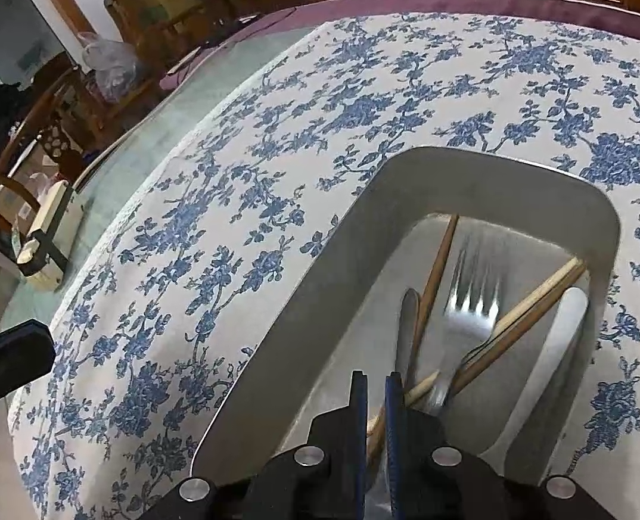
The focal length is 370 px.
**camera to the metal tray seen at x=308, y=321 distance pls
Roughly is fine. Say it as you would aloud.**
Seventeen centimetres

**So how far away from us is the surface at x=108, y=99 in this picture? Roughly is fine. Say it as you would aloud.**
One hundred thirty-six centimetres

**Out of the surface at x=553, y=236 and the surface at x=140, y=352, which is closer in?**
The surface at x=553, y=236

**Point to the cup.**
Not found

